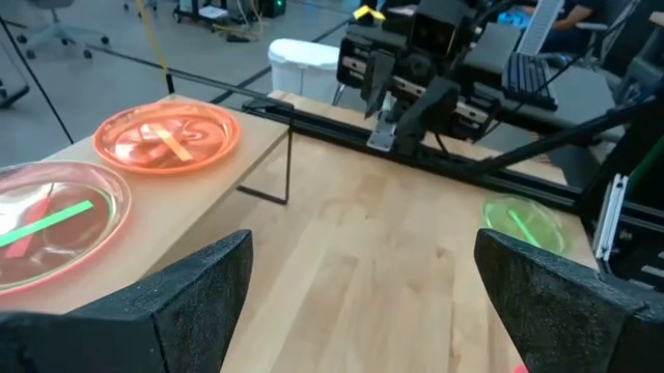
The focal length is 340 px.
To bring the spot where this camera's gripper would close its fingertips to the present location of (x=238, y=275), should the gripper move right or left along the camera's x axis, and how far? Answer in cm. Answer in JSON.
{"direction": "left", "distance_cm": 3.7}

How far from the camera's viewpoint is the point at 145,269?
0.269 metres

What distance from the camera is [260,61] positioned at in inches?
131.52

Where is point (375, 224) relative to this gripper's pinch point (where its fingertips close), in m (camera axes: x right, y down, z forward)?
(0.056, 0.037, 0.446)

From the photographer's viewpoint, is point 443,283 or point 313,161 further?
point 313,161

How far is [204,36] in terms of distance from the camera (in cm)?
373.2

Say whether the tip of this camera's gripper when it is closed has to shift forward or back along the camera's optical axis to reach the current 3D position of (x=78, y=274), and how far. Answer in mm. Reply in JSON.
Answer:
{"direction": "forward", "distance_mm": 147}

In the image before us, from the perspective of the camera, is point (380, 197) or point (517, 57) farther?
point (517, 57)

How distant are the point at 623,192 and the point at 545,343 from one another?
682 mm

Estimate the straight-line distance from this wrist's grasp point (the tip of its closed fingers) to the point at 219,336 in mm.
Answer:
50

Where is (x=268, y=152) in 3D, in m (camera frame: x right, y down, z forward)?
(-0.085, -0.048, 0.432)

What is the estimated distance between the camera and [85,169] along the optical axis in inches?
13.16

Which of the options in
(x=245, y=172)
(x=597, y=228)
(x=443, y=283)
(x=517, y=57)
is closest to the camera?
(x=245, y=172)

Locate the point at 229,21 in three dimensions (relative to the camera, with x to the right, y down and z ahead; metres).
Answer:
(-1.249, -2.011, 3.972)

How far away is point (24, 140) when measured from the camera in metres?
2.003

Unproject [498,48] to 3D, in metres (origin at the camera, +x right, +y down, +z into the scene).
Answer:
(0.484, -0.420, 0.987)

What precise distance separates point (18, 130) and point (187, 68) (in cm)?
133.9

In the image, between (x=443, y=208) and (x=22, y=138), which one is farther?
(x=22, y=138)

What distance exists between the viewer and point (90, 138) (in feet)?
1.270

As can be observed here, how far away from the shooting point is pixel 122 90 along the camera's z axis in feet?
8.538

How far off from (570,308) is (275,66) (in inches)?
79.88

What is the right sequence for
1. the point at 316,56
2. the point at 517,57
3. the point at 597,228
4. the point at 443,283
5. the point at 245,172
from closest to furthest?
the point at 245,172 < the point at 443,283 < the point at 597,228 < the point at 517,57 < the point at 316,56

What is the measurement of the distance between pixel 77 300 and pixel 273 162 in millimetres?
438

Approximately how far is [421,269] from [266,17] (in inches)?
185.03

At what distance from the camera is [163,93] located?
2.654 metres

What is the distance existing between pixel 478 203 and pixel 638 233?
310 millimetres

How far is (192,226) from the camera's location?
0.312 m
